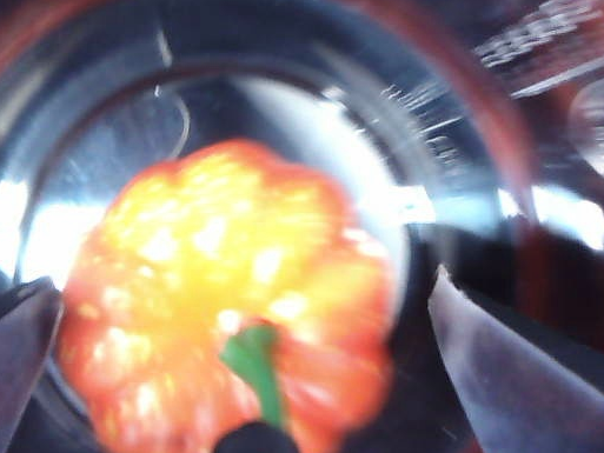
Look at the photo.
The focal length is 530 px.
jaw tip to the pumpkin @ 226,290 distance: 2.8 centimeters
